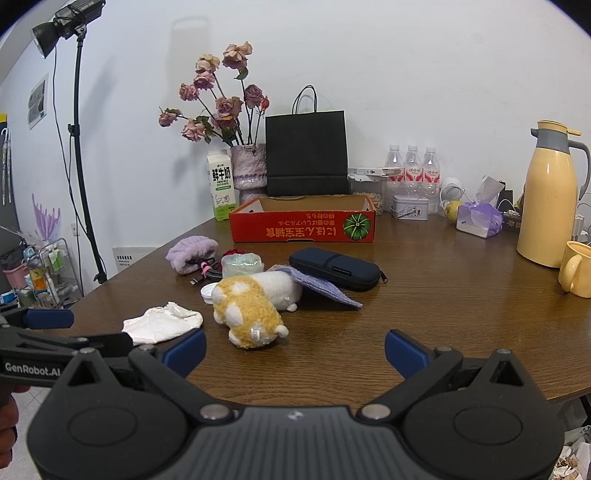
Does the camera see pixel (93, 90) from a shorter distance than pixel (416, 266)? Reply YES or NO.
NO
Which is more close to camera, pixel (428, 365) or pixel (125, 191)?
Pixel (428, 365) is closer.
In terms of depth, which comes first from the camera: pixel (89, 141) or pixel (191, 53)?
Going with pixel (191, 53).
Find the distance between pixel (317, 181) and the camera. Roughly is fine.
Depth: 821 mm.
